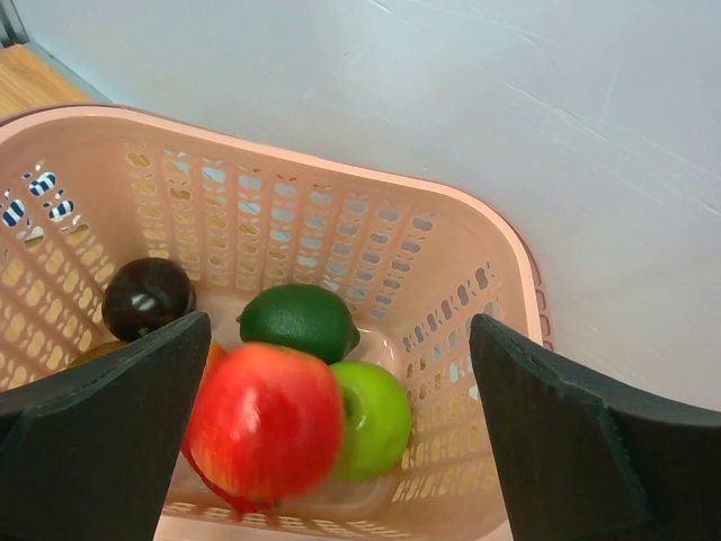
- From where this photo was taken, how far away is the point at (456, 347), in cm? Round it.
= 29
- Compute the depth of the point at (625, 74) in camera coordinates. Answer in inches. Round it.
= 7
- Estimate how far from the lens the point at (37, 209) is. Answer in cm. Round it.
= 24
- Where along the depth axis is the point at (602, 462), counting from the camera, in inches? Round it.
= 3
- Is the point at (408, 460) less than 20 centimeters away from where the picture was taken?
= No
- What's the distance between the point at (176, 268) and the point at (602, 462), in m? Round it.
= 0.31
